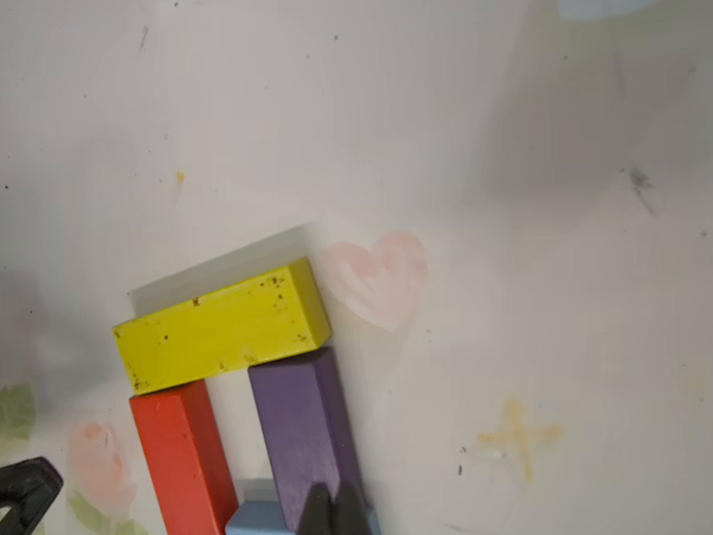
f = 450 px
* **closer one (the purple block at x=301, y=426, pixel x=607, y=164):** pixel x=607, y=164
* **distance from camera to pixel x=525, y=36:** 138 millimetres
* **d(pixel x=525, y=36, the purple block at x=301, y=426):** 146 millimetres
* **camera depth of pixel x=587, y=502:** 167 millimetres
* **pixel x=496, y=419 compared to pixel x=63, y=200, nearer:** pixel x=496, y=419
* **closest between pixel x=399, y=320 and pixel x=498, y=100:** pixel x=498, y=100
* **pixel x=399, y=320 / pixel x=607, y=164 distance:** 83 millimetres
